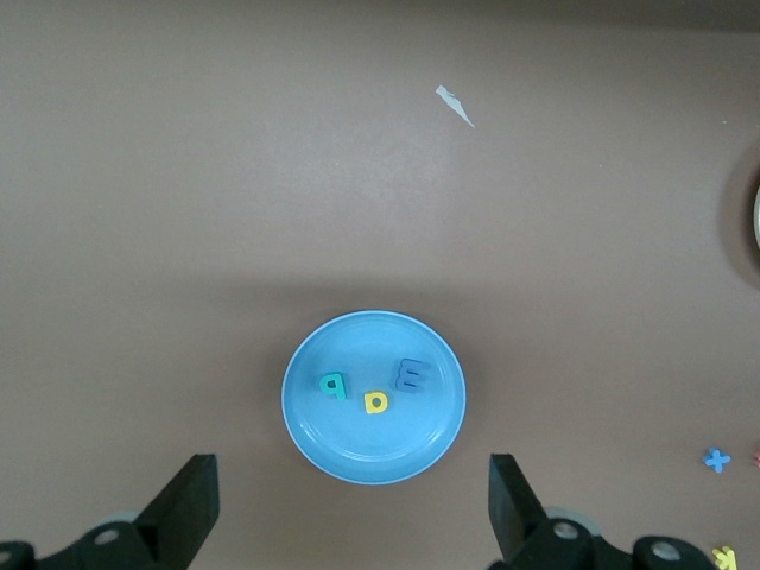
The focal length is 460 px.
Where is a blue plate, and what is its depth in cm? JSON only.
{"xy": [373, 386], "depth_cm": 51.3}
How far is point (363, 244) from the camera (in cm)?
49.5
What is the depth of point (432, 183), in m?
0.49
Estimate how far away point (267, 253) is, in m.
0.49
